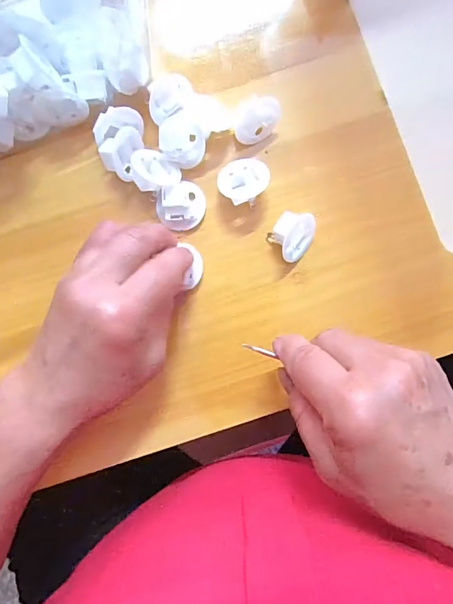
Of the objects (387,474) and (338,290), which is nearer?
(387,474)

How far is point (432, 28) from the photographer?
0.325 meters

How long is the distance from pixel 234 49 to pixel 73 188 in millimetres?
145

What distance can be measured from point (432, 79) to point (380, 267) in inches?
6.55

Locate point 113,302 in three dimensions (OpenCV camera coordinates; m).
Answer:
(-0.057, 0.000, 0.216)

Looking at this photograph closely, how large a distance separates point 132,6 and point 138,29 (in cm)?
1.4

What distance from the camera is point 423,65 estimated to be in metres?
0.338

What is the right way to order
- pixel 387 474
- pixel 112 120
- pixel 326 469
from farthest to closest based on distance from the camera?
pixel 112 120 → pixel 326 469 → pixel 387 474

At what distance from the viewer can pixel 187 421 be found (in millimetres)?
291

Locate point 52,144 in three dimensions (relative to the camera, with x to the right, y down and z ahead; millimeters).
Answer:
(-119, -107, 294)

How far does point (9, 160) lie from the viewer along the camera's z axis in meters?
0.293

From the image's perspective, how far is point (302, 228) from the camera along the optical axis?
0.282m

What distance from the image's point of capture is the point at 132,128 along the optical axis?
27.4 cm

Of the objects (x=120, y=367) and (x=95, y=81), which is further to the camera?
(x=95, y=81)

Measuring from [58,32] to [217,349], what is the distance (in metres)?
0.220

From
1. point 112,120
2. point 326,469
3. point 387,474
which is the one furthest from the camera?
point 112,120

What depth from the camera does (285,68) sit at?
29.4 centimetres

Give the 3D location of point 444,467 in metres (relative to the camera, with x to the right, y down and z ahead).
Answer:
(0.094, 0.072, 0.187)

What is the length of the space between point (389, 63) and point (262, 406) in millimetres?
293

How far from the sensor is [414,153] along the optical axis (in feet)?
1.187

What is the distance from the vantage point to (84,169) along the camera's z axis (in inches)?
11.57

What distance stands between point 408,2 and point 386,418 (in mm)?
320
